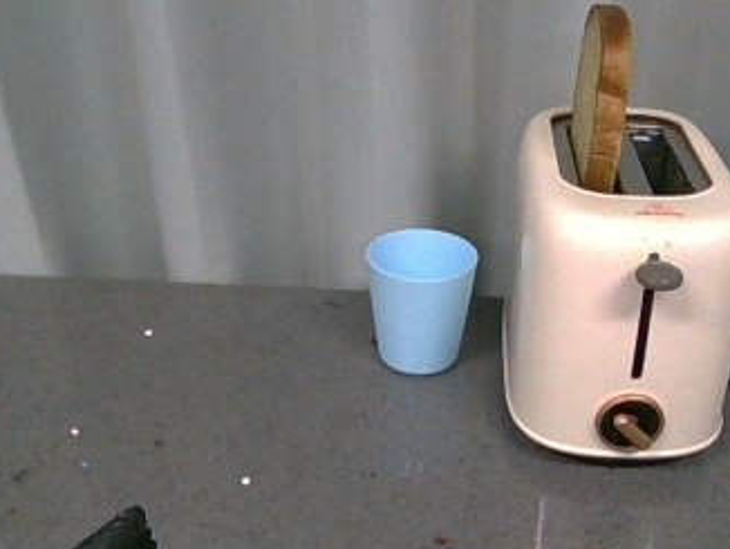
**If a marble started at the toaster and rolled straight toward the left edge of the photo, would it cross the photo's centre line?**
Yes.

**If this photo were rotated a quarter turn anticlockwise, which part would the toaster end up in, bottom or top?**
Top.

